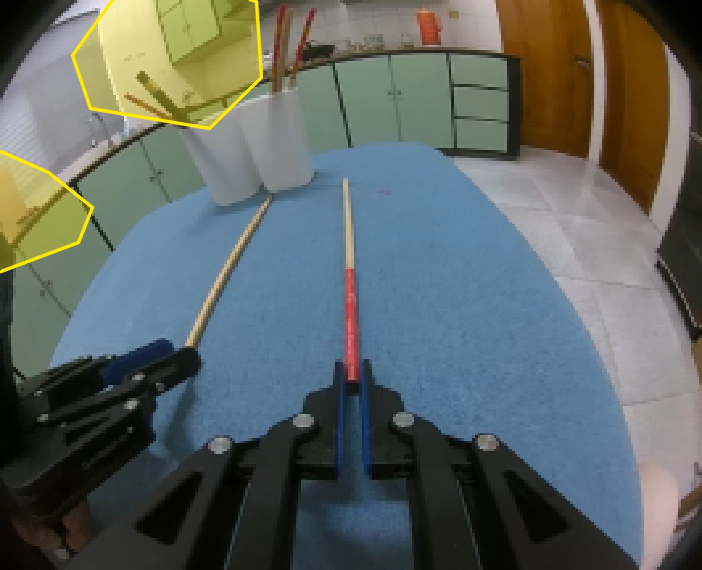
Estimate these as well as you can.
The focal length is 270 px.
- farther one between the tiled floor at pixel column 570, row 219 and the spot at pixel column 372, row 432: The tiled floor at pixel column 570, row 219
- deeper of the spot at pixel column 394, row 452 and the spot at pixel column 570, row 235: The spot at pixel column 570, row 235
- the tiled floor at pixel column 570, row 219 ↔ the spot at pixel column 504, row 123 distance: 796 millimetres
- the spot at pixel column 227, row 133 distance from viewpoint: 239 millimetres
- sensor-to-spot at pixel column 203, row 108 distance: 1360 millimetres
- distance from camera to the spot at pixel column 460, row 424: 101 millimetres
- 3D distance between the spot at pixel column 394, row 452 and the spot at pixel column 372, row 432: 10 millimetres
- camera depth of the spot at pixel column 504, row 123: 1244 millimetres
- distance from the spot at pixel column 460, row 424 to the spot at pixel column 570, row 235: 1232 millimetres
